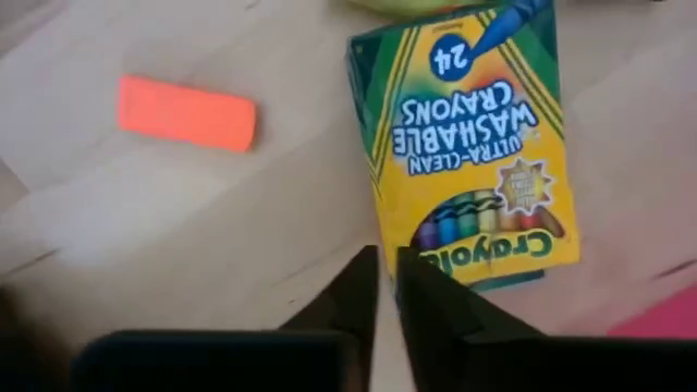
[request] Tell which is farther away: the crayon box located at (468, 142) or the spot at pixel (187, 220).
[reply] the spot at pixel (187, 220)
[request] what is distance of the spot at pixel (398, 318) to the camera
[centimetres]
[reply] 16.4 centimetres
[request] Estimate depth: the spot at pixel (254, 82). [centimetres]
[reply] 14.1 centimetres
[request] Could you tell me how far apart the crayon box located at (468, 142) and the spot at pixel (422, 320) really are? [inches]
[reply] 2.6 inches
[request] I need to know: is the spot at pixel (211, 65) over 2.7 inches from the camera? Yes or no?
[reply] yes
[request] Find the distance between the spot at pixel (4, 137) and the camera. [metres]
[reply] 0.142 metres
